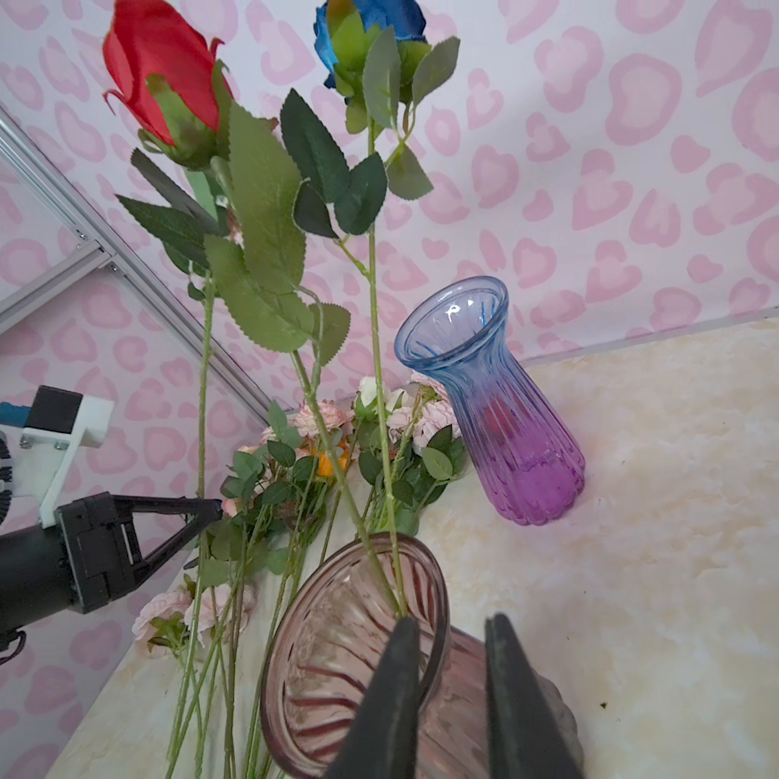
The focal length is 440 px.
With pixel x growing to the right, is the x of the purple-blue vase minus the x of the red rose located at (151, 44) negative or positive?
positive

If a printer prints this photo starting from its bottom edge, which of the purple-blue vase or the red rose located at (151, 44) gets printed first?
the purple-blue vase

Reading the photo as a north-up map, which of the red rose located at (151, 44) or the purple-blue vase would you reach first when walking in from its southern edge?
the purple-blue vase

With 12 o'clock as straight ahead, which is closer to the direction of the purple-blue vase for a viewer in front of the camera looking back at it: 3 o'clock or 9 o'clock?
9 o'clock

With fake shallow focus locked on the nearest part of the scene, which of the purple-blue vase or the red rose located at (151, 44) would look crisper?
the red rose

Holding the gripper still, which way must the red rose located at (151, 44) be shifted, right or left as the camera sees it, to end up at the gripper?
right

